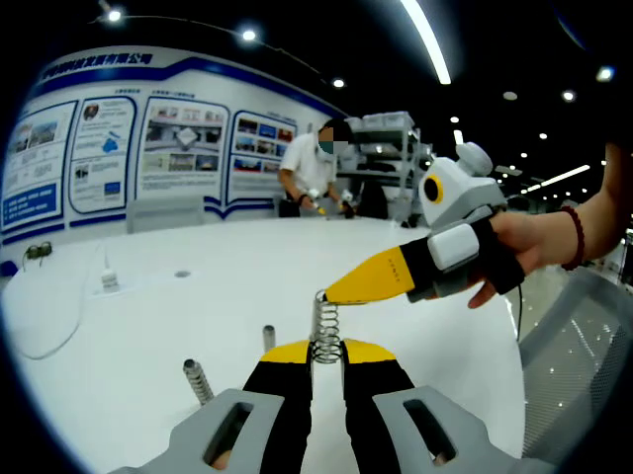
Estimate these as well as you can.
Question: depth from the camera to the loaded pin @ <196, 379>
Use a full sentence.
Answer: The loaded pin @ <196, 379> is at a depth of 4.3in.

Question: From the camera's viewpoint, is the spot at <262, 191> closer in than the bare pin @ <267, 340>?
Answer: no

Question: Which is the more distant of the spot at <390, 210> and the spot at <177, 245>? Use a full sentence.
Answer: For the spot at <390, 210> versus the spot at <177, 245>, the deeper object is the spot at <390, 210>.

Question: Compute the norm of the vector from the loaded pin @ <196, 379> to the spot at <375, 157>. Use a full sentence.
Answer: The real-world distance between the loaded pin @ <196, 379> and the spot at <375, 157> is approximately 165.7in.

